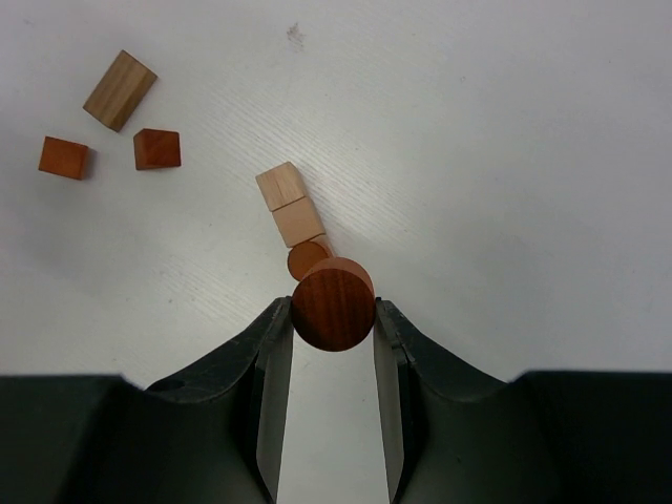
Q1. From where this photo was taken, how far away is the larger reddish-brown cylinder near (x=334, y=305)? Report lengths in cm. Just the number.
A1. 14.0

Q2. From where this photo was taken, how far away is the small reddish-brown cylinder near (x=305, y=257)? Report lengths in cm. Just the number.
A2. 28.1

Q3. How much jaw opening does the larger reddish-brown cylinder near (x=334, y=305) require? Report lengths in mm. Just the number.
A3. 28

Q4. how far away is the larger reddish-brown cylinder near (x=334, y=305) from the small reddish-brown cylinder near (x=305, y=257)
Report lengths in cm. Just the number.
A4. 14.2

